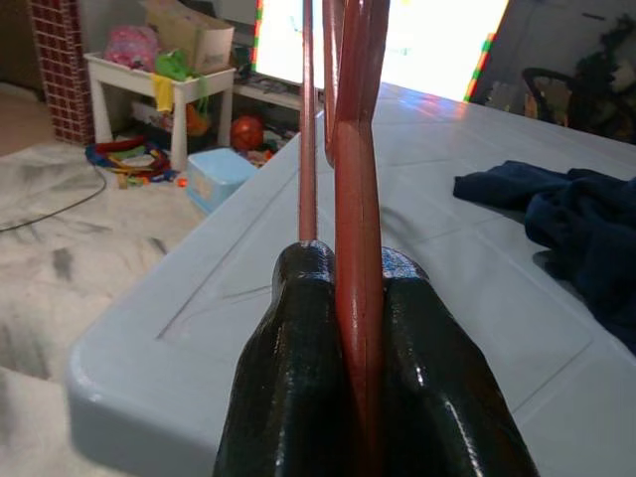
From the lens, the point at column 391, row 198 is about 35 centimetres away.
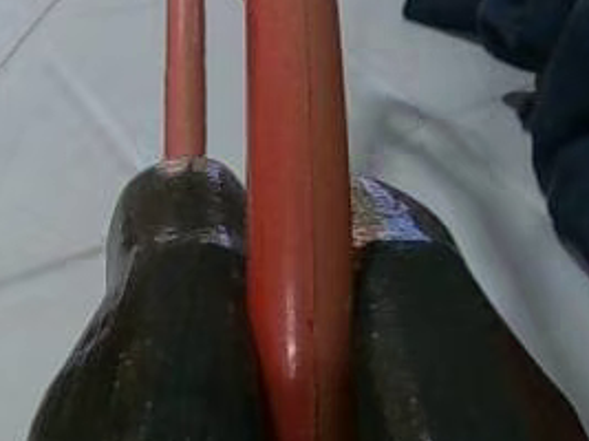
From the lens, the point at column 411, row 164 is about 30 centimetres away.
